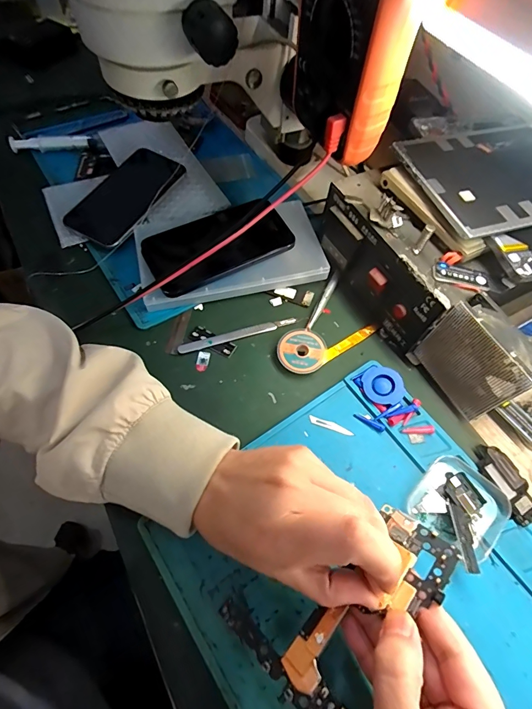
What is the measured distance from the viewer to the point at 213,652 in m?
0.240

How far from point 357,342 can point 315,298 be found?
0.064 m

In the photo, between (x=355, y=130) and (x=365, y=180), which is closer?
(x=355, y=130)

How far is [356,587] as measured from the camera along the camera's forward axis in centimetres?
20.9

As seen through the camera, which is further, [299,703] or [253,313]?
[253,313]

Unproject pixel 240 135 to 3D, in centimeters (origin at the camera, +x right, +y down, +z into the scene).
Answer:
(-3.7, -31.2, 53.0)

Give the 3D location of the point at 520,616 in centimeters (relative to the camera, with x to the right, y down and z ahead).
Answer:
(18.2, 18.8, 26.7)

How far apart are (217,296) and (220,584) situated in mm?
248

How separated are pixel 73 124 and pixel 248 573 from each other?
58.0cm

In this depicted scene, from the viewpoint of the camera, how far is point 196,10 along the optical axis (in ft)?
0.857

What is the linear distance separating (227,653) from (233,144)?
21.81 inches

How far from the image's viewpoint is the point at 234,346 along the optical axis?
0.358m

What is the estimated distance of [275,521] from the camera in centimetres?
18.4

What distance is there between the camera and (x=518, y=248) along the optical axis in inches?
11.61

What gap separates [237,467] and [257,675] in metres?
0.135

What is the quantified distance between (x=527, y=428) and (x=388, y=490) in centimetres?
13.9

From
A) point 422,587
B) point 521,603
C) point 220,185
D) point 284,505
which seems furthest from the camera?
point 220,185

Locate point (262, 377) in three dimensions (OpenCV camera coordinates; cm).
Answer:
(-0.3, 2.2, 34.7)

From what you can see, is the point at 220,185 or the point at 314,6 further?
the point at 220,185

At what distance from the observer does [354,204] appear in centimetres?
34.2

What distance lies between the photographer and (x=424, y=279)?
11.98 inches

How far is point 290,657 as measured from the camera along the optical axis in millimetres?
209

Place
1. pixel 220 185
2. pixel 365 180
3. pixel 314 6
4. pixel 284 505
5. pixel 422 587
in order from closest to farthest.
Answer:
1. pixel 284 505
2. pixel 422 587
3. pixel 314 6
4. pixel 365 180
5. pixel 220 185
